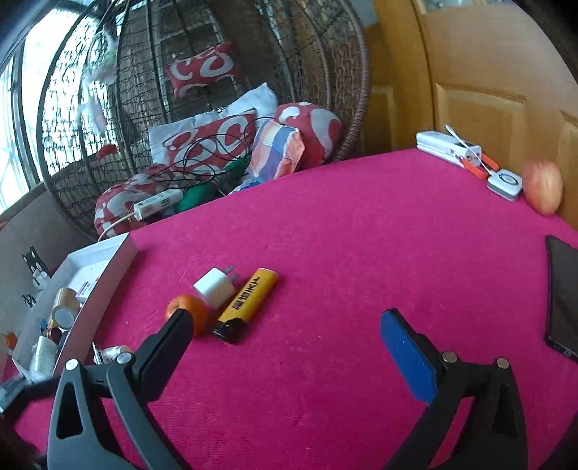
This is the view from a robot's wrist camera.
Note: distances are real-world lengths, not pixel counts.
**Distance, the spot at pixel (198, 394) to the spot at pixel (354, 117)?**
516 mm.

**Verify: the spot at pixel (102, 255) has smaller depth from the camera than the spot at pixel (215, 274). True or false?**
False.

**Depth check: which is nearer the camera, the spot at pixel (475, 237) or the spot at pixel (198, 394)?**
The spot at pixel (198, 394).

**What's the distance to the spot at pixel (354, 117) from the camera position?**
403 mm.

